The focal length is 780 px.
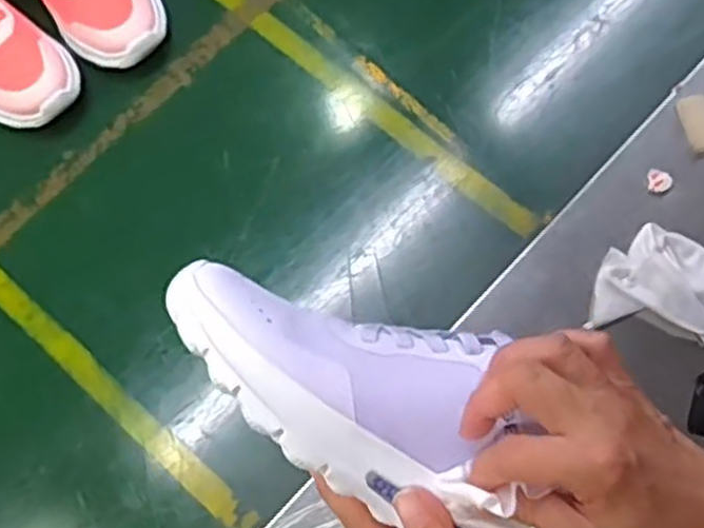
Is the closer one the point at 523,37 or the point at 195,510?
the point at 195,510

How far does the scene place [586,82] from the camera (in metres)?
0.753

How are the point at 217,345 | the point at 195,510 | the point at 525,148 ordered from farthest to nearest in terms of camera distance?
the point at 525,148
the point at 195,510
the point at 217,345

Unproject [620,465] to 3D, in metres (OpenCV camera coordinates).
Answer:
(0.105, 0.078, 0.288)

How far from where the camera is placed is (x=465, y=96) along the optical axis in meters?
0.753

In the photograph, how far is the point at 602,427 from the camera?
0.299 meters

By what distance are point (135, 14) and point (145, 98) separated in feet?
0.248

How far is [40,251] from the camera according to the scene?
747 mm

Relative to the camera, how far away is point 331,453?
34.7cm

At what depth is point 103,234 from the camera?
0.747 meters

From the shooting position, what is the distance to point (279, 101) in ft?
2.542

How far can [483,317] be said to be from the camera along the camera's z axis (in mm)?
638

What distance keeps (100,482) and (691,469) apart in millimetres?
510

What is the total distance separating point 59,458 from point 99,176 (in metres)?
0.262

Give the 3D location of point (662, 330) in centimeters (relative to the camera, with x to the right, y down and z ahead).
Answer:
(26.2, 5.6, 62.9)

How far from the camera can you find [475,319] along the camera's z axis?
0.639m

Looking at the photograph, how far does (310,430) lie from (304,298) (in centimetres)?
34.2

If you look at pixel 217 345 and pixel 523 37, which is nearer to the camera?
pixel 217 345

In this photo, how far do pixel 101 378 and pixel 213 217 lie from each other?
17.3cm

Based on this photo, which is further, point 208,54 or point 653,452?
point 208,54

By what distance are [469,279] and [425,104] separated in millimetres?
182

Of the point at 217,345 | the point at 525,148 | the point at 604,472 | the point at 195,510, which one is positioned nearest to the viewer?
the point at 604,472

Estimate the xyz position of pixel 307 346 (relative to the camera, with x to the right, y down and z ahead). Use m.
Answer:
(-0.020, 0.039, 0.367)
